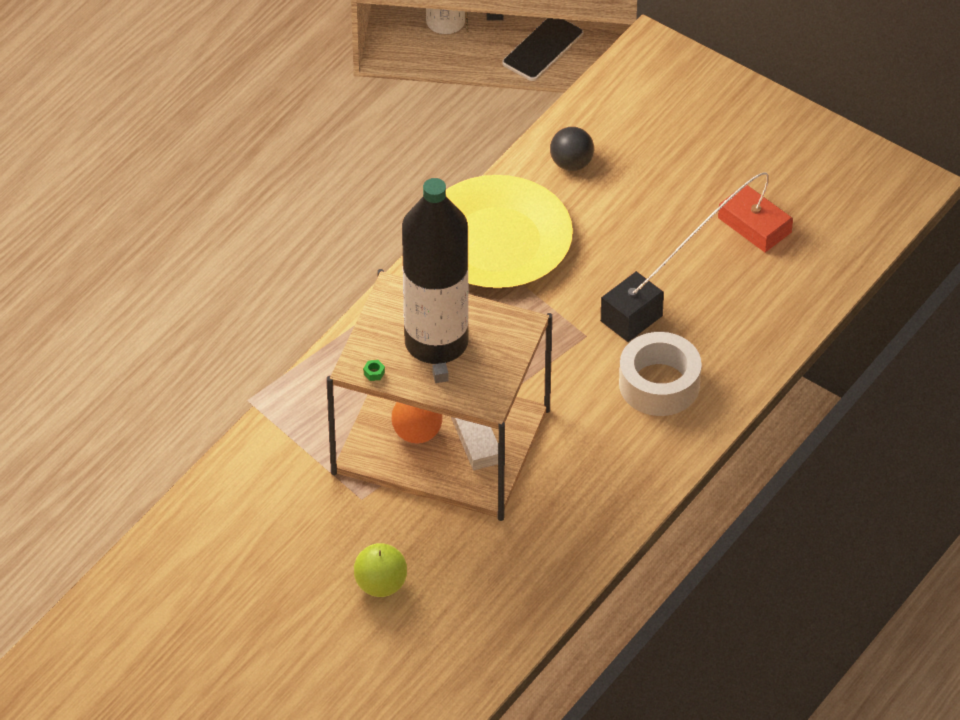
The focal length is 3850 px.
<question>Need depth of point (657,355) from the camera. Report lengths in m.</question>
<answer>Around 5.50m.</answer>
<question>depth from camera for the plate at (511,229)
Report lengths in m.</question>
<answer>Around 5.67m.</answer>
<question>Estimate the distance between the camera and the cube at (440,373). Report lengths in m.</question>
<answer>5.21m, roughly.</answer>
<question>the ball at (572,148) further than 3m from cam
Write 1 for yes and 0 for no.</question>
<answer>1</answer>
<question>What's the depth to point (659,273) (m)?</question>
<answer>About 5.62m from the camera.</answer>
